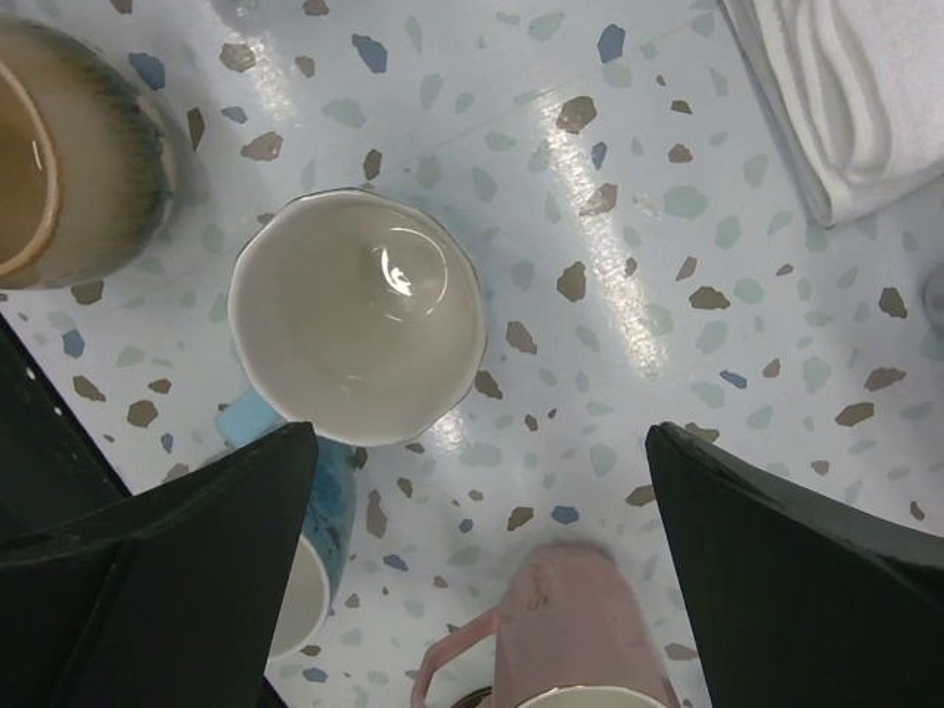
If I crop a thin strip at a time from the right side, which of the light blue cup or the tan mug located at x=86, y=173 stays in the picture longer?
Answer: The tan mug
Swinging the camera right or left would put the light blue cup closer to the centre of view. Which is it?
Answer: Left
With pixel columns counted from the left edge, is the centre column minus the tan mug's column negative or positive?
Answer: Positive
